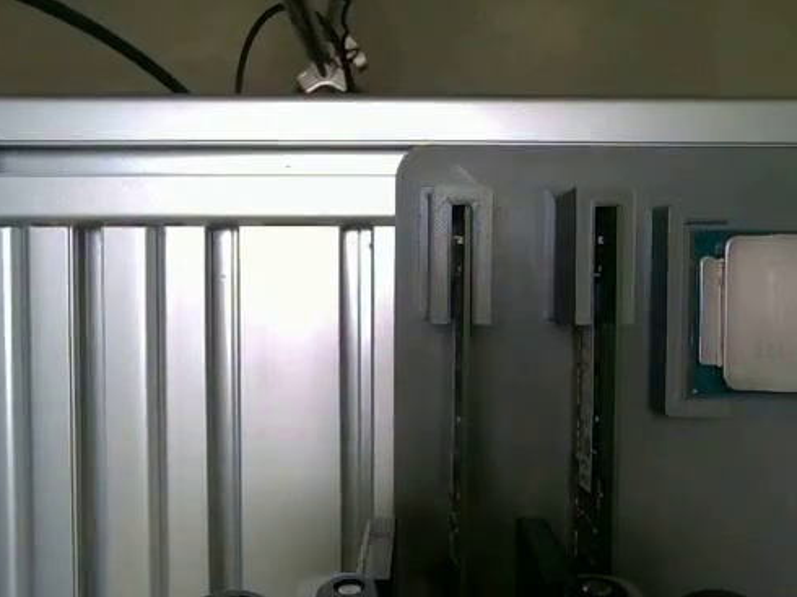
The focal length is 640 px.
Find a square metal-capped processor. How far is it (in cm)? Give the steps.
Location: (792, 288)
Endpoints: (792, 235), (792, 391)
Apparent size = 391 − 235 = 156 px
True size ≈ 4.2 cm
Distance = focal length × true size ÷ apparent size = 640 × 4.2 ÷ 156 = 17.2 cm
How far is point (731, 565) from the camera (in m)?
0.183
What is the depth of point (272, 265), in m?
0.193
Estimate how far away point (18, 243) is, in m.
0.190
